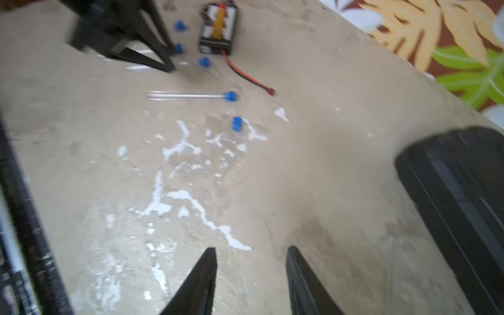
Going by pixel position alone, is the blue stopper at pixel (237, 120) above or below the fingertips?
above

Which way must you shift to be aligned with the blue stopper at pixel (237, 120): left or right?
left

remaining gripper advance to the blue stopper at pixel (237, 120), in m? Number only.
0.231

